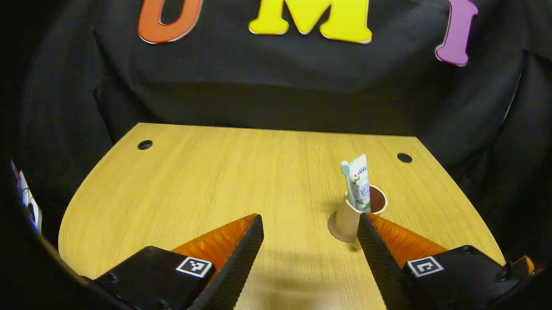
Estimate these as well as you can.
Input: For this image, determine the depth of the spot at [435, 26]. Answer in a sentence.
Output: The spot at [435, 26] lies at roughly 261 millimeters from the camera.
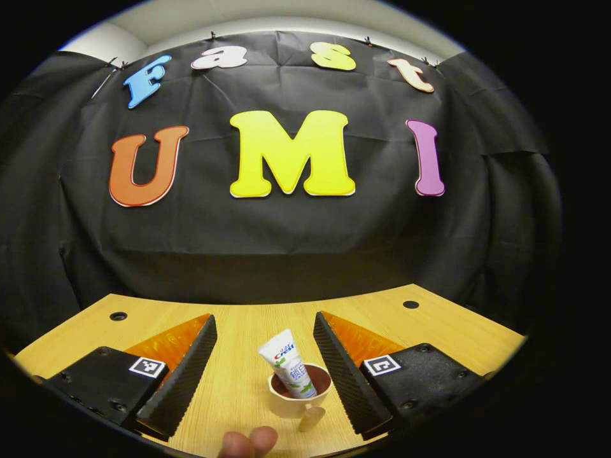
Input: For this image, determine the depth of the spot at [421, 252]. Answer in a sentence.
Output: The spot at [421, 252] lies at roughly 667 millimeters from the camera.
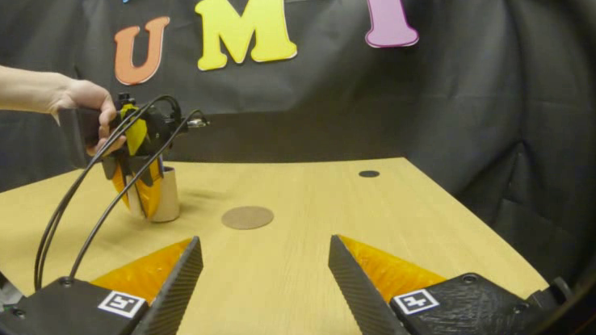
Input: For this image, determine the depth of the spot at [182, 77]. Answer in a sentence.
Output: The spot at [182, 77] lies at roughly 808 millimeters from the camera.
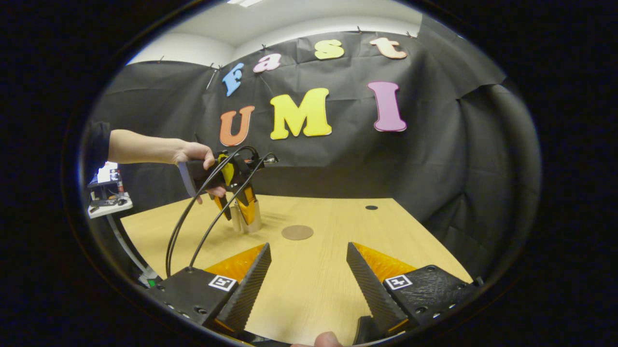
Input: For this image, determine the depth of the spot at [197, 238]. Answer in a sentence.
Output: The spot at [197, 238] lies at roughly 347 millimeters from the camera.
